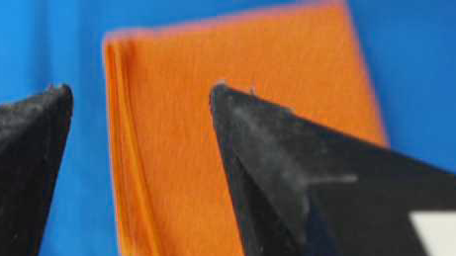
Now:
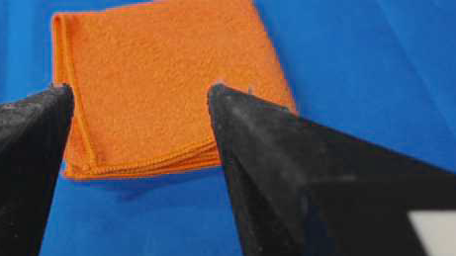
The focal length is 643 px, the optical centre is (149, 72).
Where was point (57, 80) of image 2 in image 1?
[116, 133]
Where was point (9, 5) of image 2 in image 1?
[50, 4]
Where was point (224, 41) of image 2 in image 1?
[314, 83]
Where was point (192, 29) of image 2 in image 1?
[275, 63]
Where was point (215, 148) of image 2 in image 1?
hidden
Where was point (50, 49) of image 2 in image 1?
[104, 77]
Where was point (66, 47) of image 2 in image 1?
[124, 91]
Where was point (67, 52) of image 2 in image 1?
[126, 98]
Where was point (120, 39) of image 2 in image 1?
[187, 76]
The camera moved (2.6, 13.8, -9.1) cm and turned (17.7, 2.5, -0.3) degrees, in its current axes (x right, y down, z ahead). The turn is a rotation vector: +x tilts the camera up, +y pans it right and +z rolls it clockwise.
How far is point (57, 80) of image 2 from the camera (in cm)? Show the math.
In image 1: (116, 133)
Lens distortion: small
With the camera's turn undone = (116, 133) rotated by (-17.7, -2.5, 0.3) degrees = (83, 347)
Shift in y = 347 - 80 = 267 px
Pixels from centre = 347 - 72 = 275 px
Depth = (focal length × move down - pixels from centre × move ahead) / shift = (643 × 13.8 - 275 × (-9.1)) / 267 = (8873.4 - (-2502.5)) / 267 = 11375.9 / 267 = 42.6 cm
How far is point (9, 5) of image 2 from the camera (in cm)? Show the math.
In image 1: (50, 4)
Lens distortion: small
With the camera's turn undone = (50, 4) rotated by (-17.7, -2.5, 0.3) degrees = (19, 204)
Shift in y = 204 - 5 = 199 px
Pixels from centre = 204 - 72 = 132 px
Depth = (focal length × move down - pixels from centre × move ahead) / shift = (643 × 13.8 - 132 × (-9.1)) / 199 = (8873.4 - (-1201.2)) / 199 = 10074.6 / 199 = 50.6 cm
